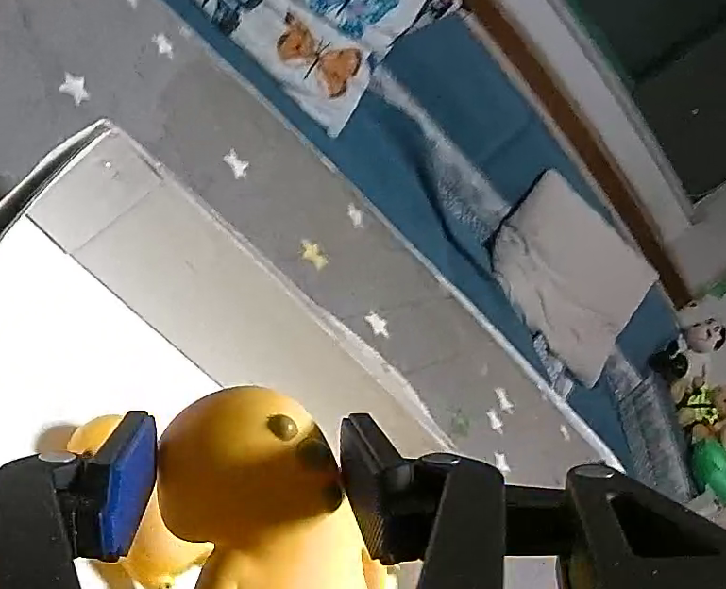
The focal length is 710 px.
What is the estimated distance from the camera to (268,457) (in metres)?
0.138

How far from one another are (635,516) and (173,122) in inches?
16.39

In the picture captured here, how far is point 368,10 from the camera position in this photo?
1538mm

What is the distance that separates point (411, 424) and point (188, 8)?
123.0 centimetres

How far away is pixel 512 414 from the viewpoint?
0.673 metres

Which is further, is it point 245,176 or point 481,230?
point 481,230

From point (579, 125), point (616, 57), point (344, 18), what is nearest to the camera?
point (344, 18)

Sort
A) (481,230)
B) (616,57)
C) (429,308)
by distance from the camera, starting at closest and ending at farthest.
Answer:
(429,308) < (481,230) < (616,57)

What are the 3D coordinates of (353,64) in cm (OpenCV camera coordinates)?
(-1.3, -53.4, 158.0)

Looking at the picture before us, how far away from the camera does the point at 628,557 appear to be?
0.074 metres

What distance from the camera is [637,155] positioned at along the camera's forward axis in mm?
2759

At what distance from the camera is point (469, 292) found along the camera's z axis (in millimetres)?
1826

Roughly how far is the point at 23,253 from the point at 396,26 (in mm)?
1478

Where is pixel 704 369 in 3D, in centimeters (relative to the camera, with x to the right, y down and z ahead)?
(135.3, 30.1, 251.8)

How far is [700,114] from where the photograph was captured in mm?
2827

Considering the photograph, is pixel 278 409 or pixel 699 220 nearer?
pixel 278 409

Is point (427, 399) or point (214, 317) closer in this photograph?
point (214, 317)

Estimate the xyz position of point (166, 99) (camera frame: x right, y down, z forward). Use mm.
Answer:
(-132, -133, 451)

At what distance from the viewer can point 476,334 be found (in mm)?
702

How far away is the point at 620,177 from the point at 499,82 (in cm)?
90.7

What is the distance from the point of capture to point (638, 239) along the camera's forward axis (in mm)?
2748

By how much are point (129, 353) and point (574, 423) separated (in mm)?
661

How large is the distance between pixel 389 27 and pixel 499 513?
1643 mm
